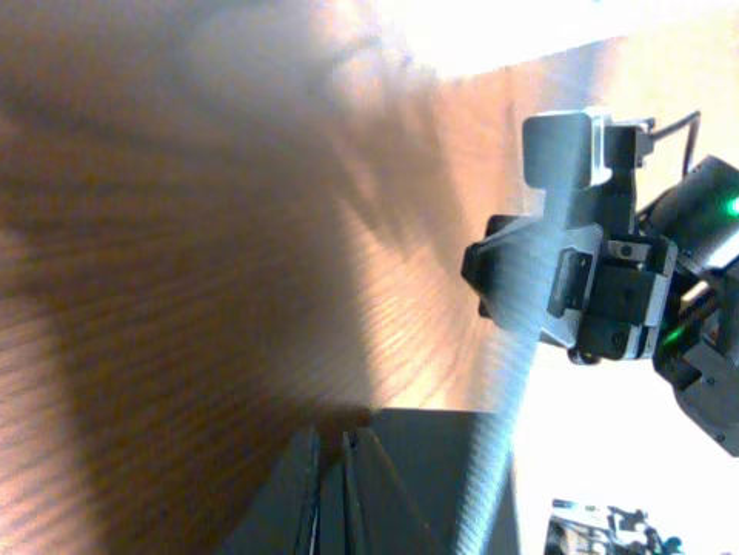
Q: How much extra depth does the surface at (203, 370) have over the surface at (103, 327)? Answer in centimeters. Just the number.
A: 3.5
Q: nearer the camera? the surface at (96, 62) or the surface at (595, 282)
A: surface at (96, 62)
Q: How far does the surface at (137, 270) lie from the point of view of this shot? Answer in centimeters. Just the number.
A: 15.4
